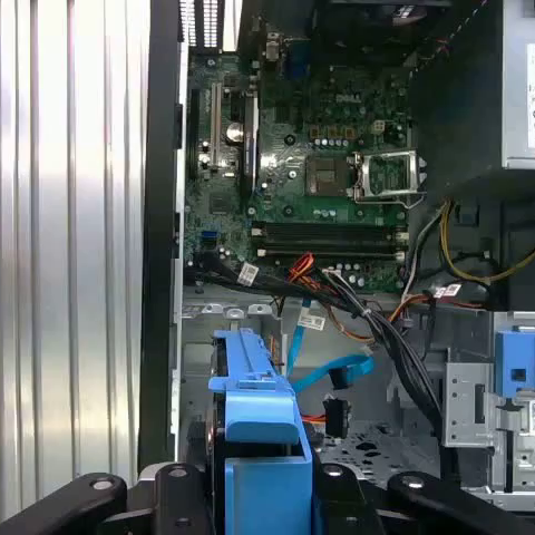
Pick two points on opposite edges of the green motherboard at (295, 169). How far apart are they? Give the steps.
True span ≈ 20.0 cm
Edge pixels: (290, 262), (302, 73)
Span in the image = √((302 - 290)² + (262 - 73)²) = 189 px
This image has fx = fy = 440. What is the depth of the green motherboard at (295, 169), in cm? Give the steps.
Depth = focal length × true span / span in the image = 440 × 20.0 / 189 = 46.6 cm
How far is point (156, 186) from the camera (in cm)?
29.9
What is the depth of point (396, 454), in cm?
40.4
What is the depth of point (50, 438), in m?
0.469
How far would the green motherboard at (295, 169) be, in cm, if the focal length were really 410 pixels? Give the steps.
Depth = focal length × true span / span in the image = 410 × 20.0 / 189 = 43.4 cm
